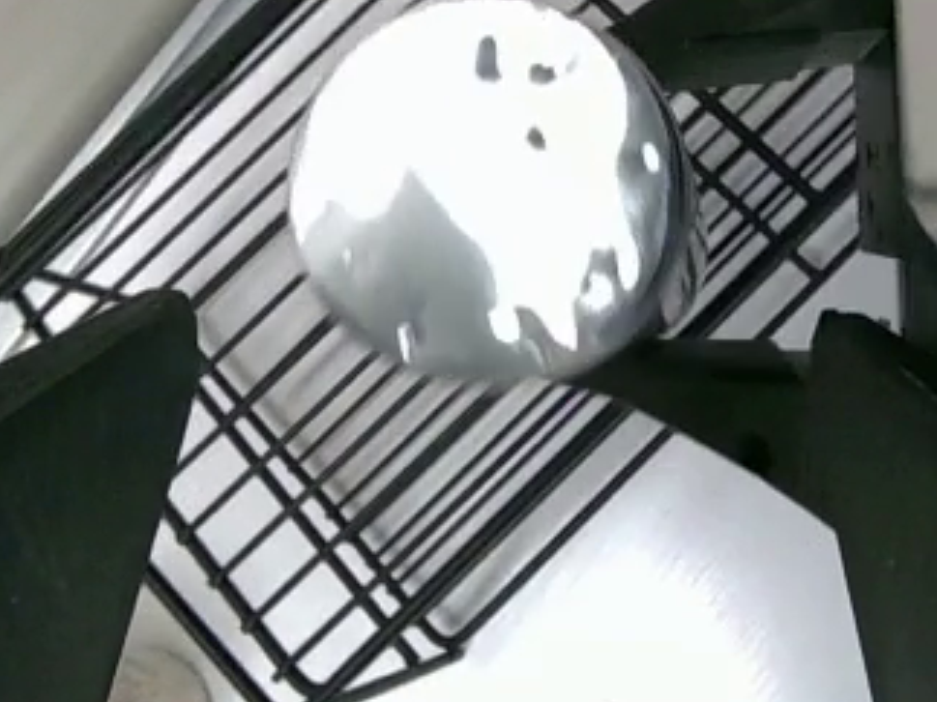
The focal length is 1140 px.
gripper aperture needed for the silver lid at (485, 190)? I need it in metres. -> about 0.058 metres
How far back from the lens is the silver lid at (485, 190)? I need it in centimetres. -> about 16.1 centimetres
